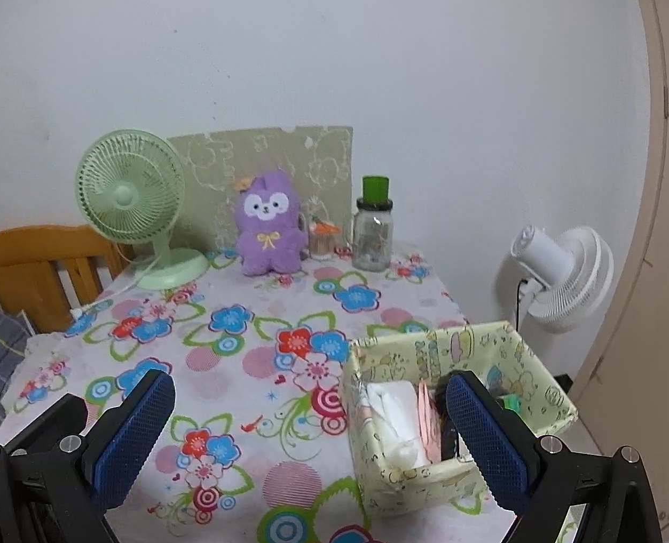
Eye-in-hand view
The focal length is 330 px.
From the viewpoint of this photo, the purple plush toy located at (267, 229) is 25.1 inches away.
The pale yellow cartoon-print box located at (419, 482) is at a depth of 7.4 inches.
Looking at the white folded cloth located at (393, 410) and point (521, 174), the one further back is point (521, 174).
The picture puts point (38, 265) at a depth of 26.8 inches.
